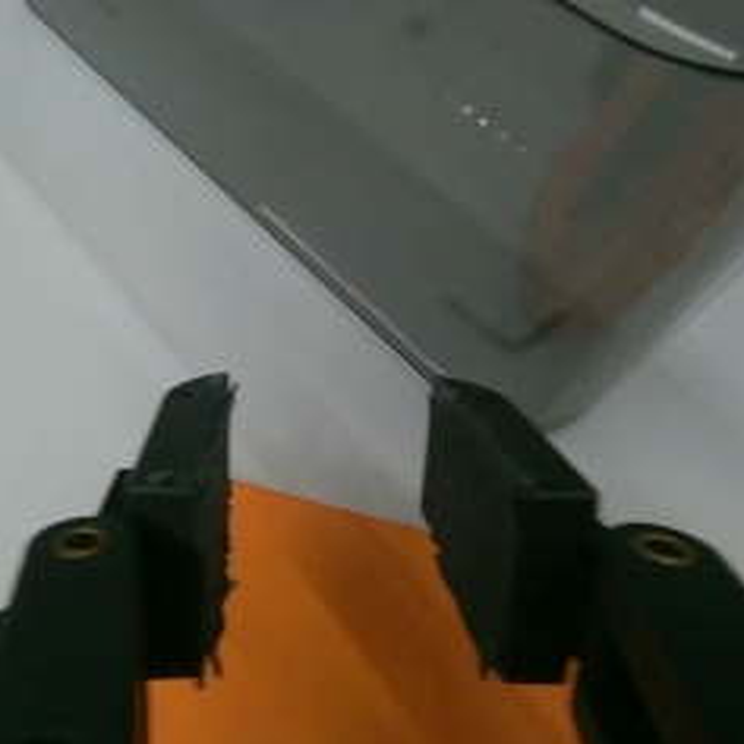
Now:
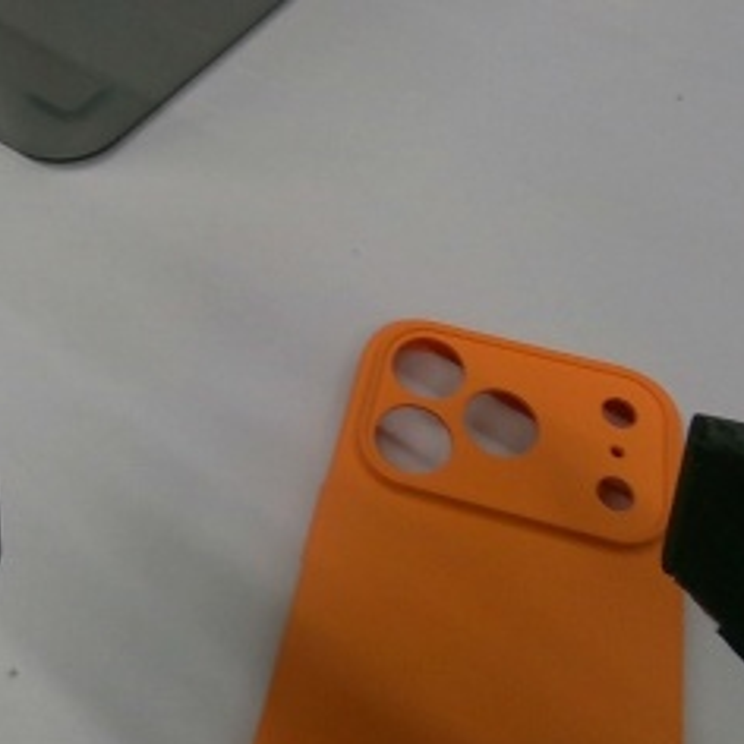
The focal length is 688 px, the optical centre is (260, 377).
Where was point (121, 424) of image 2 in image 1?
out of view
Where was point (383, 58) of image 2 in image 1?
out of view
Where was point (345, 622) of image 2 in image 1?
out of view
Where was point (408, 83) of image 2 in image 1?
out of view
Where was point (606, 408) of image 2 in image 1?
out of view
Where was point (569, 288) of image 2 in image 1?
out of view
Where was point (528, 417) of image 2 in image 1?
out of view
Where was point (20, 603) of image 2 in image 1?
out of view
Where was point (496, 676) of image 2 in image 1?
out of view
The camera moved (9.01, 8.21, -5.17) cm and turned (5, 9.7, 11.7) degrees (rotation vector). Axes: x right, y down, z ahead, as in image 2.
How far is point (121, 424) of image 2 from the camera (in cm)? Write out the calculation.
In image 1: out of view, so can't triangulate
Depth by eye ≈ 16.7 cm
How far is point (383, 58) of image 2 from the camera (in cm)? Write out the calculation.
In image 1: out of view, so can't triangulate
Depth by eye ≈ 23.2 cm
